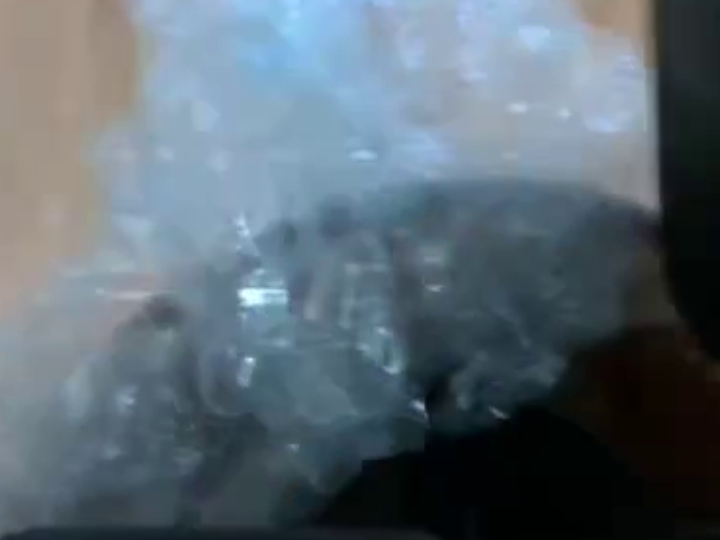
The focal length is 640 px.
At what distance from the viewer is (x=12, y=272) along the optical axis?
0.131m

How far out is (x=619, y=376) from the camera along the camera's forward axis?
109 mm

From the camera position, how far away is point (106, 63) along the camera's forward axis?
0.418 ft

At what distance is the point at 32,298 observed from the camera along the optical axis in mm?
131

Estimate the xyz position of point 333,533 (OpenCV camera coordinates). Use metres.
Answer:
(-0.001, 0.015, 0.035)

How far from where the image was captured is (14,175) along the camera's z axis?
0.129 meters

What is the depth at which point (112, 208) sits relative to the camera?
12.9 cm

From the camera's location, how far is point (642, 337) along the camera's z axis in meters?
0.108

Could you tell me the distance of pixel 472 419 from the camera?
0.284 ft

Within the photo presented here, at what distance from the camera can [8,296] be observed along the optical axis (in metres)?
0.131
